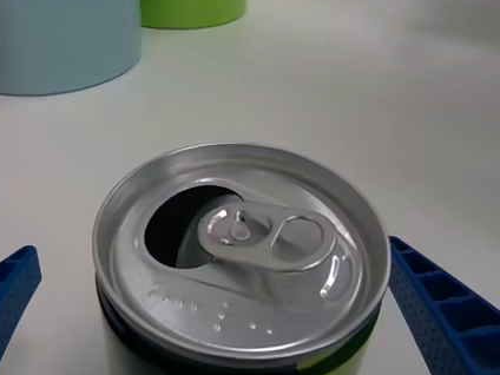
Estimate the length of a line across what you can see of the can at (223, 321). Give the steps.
Physical size ≈ 4.5 cm
Opposite edges: (104, 321), (375, 321)
Size in pixels = 375 − 104 = 271 px
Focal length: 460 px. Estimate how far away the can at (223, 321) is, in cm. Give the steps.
Depth = focal length × physical size ÷ size in pixels = 460 × 4.5 ÷ 271 = 7.6 cm
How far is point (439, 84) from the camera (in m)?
0.362
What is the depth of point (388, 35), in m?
0.455
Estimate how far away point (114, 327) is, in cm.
7.4
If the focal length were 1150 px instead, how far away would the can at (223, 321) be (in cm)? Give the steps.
Depth = focal length × physical size ÷ size in pixels = 1150 × 4.5 ÷ 271 = 19.1 cm
